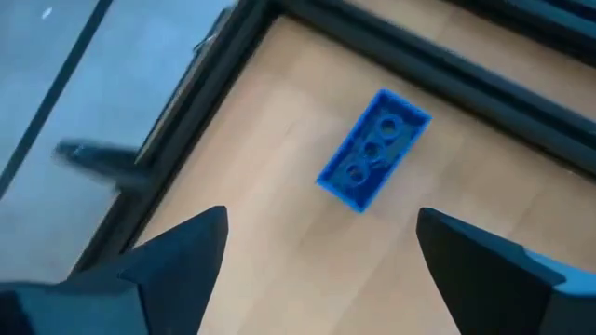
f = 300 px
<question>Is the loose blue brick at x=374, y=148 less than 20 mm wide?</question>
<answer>Nope.</answer>
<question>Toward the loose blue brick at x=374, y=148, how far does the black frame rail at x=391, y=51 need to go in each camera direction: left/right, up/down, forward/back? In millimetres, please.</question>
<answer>Left: 15 mm; down: 61 mm; back: 15 mm.</answer>
